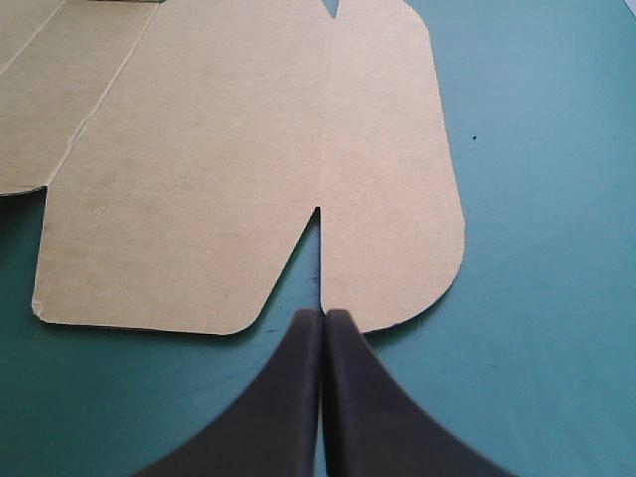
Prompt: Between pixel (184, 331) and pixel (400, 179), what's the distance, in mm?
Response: About 189 mm, straight-line.

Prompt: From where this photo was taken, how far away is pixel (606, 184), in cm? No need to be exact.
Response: Pixel (606, 184) sits about 38 cm away.

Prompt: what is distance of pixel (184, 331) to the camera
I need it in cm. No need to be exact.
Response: It's about 27 cm away.

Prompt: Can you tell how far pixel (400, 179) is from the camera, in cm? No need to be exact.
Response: 37 cm from the camera.

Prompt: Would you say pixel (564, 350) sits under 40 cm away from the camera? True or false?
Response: true

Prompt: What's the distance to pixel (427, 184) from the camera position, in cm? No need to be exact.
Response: About 36 cm.

